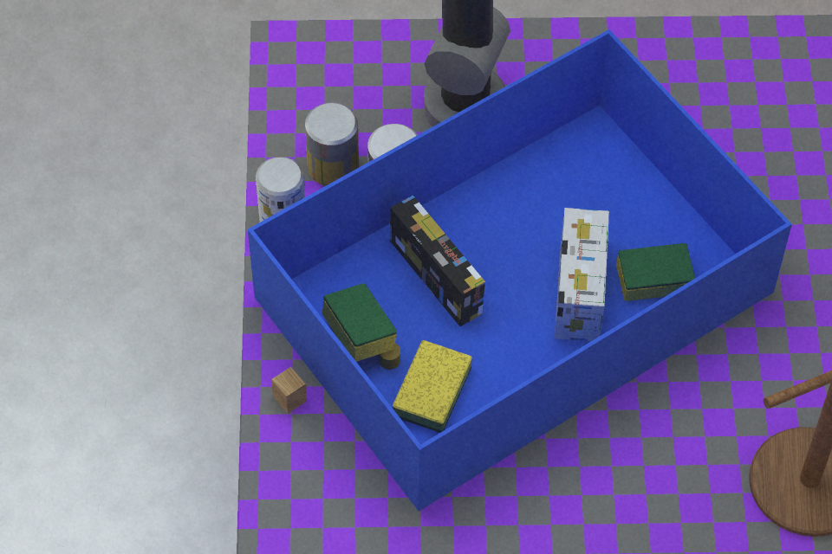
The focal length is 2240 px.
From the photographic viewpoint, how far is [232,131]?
4119 mm

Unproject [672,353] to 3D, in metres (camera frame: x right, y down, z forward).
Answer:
(0.349, 0.105, 3.048)

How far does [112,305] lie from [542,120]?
1040mm

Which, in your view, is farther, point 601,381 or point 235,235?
point 235,235

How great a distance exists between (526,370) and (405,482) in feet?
0.822

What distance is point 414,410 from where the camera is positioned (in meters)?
2.966

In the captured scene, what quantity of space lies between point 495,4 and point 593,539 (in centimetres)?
163.3

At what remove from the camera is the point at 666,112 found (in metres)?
3.102

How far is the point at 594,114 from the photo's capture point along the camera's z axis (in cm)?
326.7

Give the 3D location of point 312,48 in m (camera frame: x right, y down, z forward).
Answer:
(-0.154, -0.342, 3.334)

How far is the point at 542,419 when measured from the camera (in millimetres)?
2944

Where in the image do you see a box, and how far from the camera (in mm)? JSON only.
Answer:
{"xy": [581, 274], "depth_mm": 3006}

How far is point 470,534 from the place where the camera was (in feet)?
9.527

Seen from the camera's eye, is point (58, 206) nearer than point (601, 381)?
No

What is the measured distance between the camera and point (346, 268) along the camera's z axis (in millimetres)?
3120

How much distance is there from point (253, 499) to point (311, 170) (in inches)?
20.36

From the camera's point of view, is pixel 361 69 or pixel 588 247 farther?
pixel 361 69

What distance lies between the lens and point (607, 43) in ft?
10.345
